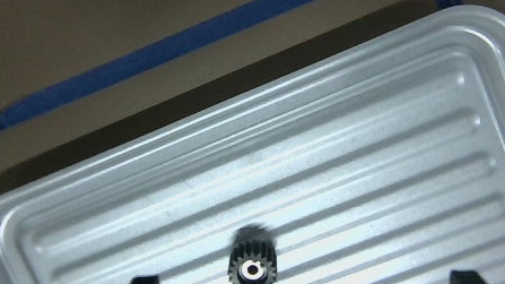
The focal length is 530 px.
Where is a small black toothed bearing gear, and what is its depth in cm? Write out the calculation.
Pixel: (252, 264)
Opposite edges: (228, 267), (276, 267)
Apparent size = 276 - 228 = 48 px
Actual size ~ 2.1 cm
Depth = focal length * actual size / apparent size = 530 * 2.1 / 48 = 23.2 cm
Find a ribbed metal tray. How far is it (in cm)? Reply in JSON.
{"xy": [405, 160], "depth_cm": 23.2}
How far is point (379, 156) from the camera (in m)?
0.232
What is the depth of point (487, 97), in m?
0.226
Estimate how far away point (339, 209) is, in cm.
23.7
